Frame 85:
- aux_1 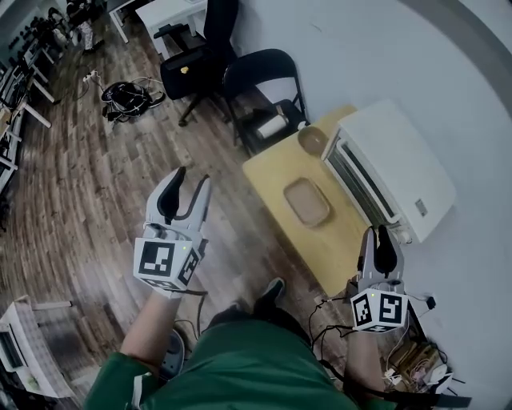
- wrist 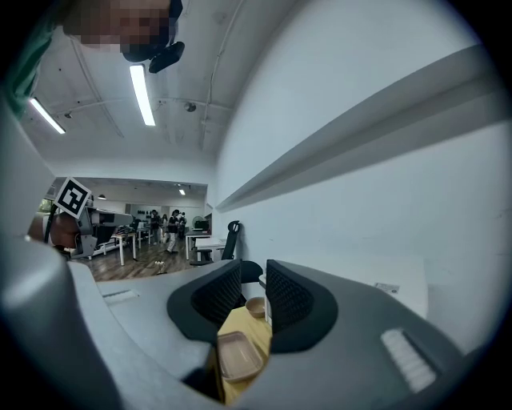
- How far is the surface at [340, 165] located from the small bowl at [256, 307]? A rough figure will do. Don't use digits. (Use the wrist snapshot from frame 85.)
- Thirty-two inches.
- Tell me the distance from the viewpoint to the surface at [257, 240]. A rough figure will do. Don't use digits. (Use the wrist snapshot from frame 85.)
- Forty-seven inches.
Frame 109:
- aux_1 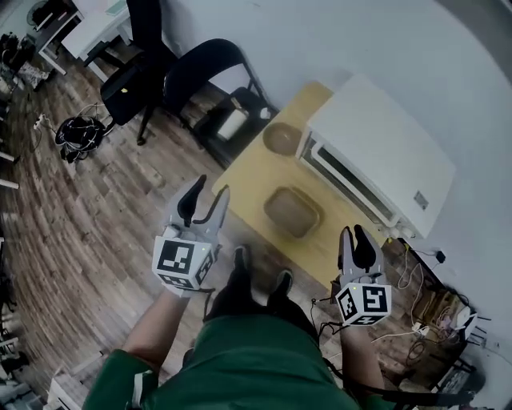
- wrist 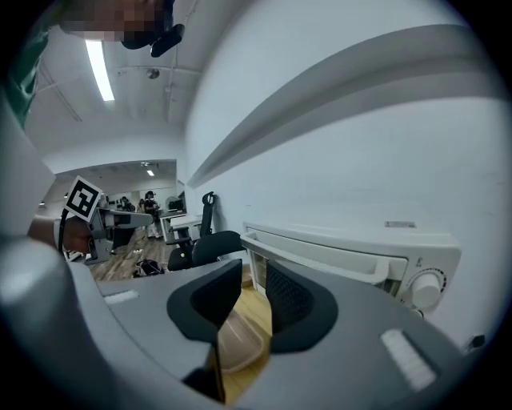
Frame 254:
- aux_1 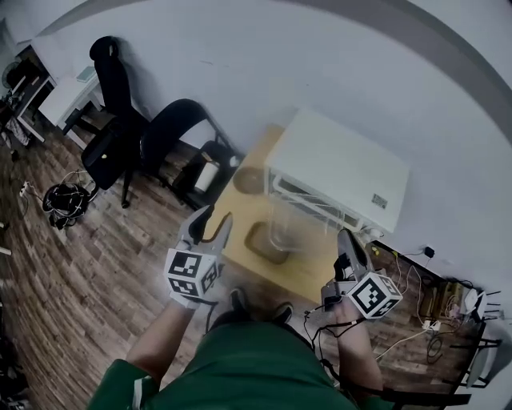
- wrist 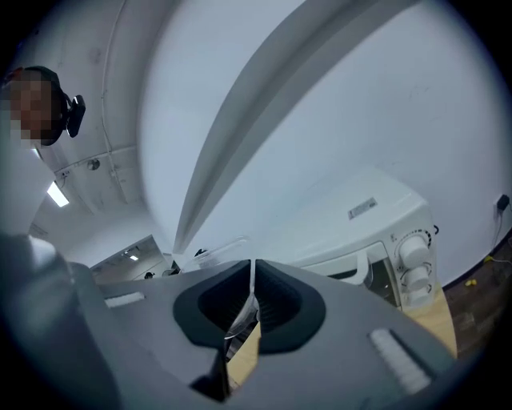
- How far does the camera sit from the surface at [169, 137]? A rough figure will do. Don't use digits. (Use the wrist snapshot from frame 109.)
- One hundred inches.
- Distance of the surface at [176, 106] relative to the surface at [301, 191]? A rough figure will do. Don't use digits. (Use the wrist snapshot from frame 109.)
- One hundred twenty-six inches.
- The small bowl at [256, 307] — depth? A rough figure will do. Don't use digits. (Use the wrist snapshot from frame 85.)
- Nineteen inches.
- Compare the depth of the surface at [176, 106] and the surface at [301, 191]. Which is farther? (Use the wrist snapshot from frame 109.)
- The surface at [176, 106].
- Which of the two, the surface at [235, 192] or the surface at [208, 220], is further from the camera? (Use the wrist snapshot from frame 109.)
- The surface at [208, 220].
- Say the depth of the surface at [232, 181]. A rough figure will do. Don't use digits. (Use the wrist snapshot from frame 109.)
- Forty-six inches.
